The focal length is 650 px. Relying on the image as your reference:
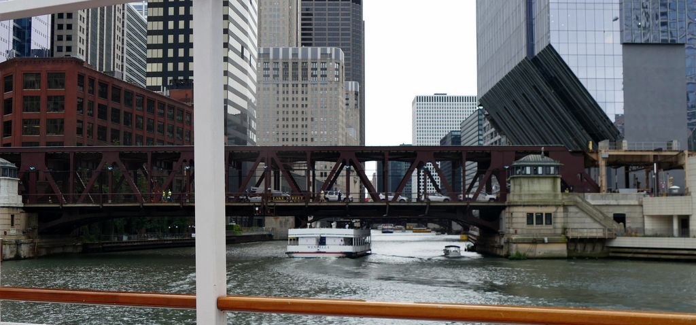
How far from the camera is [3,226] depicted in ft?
251

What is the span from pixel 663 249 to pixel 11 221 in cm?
7642

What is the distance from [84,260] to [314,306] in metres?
73.6

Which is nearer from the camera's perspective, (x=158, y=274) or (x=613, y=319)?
(x=613, y=319)

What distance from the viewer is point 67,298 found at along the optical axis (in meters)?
7.07

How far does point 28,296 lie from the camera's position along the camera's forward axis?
7.43 meters

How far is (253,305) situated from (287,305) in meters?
0.34

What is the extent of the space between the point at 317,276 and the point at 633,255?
1567 inches

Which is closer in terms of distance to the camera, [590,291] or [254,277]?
[590,291]

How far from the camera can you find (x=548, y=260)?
75.1 m

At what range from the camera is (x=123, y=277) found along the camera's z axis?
170 ft

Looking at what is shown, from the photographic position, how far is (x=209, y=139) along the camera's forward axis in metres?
6.59

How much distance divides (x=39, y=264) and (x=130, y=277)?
18.8 m

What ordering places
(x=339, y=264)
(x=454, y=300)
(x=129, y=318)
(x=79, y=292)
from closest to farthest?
1. (x=79, y=292)
2. (x=129, y=318)
3. (x=454, y=300)
4. (x=339, y=264)

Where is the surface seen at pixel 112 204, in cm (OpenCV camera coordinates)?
(-2820, 501, 7812)

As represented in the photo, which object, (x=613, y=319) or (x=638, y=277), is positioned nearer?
(x=613, y=319)

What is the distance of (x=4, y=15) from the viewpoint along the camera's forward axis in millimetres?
7617

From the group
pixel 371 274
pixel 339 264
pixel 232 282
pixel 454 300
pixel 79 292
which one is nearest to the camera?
pixel 79 292

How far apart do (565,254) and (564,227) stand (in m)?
3.46

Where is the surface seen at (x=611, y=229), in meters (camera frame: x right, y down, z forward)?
(30.98, 7.88, 76.75)

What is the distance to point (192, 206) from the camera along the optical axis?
7912 cm

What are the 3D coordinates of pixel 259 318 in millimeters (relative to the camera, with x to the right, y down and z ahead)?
(-4511, 7994, 33438)

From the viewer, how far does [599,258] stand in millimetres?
76375
